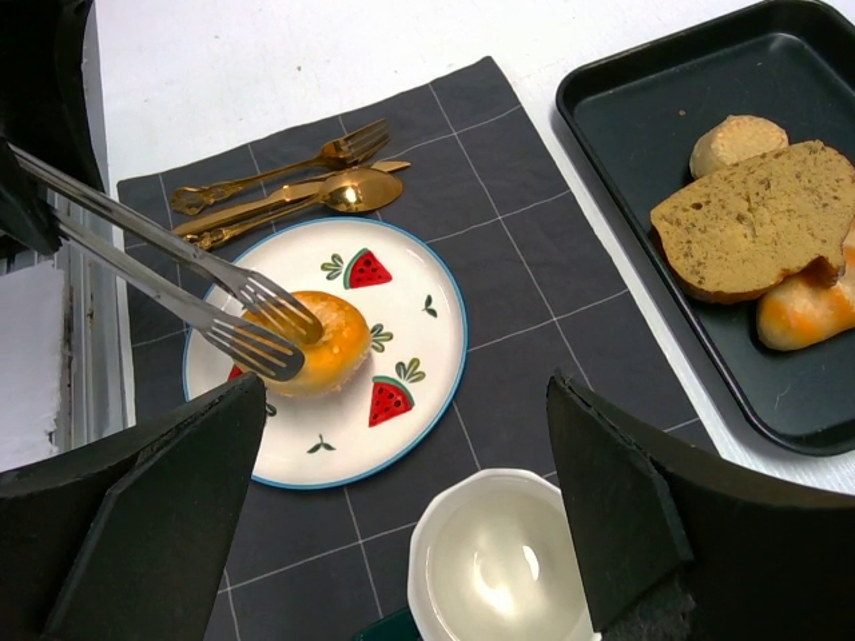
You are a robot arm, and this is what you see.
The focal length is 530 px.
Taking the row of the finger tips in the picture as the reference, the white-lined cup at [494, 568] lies below it.
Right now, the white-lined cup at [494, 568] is 0.143 m from the gripper tips.
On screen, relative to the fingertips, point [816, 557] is lower.
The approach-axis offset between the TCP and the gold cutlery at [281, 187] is 0.299 m.
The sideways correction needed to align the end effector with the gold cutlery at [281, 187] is 0.123 m to the left.
